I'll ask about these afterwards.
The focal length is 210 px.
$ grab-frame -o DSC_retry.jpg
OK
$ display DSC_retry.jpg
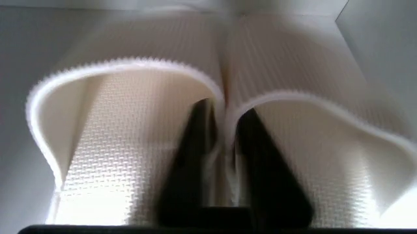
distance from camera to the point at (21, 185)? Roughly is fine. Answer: Roughly 6 inches
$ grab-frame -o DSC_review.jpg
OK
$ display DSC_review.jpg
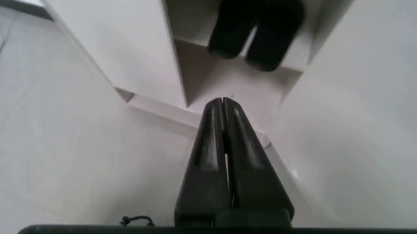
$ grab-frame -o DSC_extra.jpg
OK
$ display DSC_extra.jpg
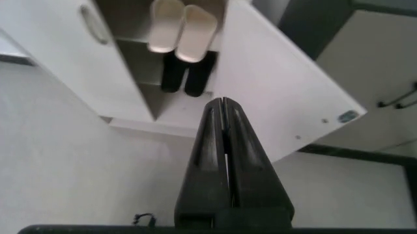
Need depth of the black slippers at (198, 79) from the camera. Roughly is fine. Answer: Roughly 29 inches
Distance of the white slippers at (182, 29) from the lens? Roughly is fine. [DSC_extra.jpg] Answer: Roughly 22 inches
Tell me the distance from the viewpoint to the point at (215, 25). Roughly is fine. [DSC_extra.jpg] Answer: Roughly 22 inches
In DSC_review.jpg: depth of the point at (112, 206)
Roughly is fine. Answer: Roughly 26 inches
